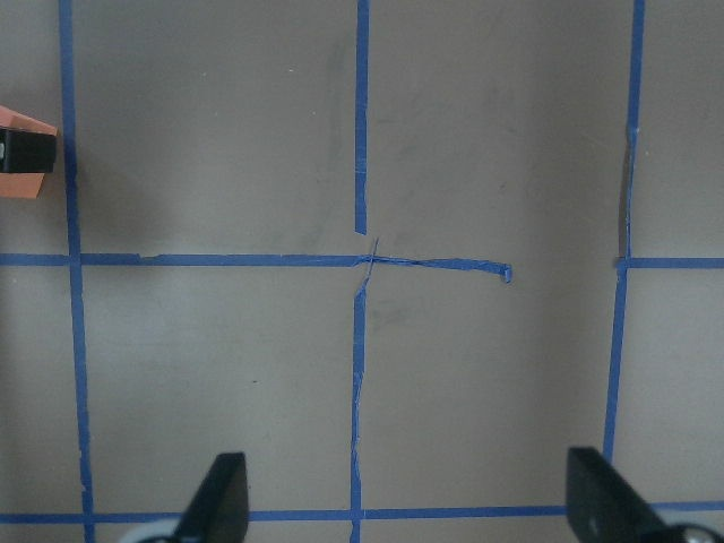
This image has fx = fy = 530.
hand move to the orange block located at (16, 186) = left: 0.286 meters; up: 0.100 meters; forward: 0.256 meters
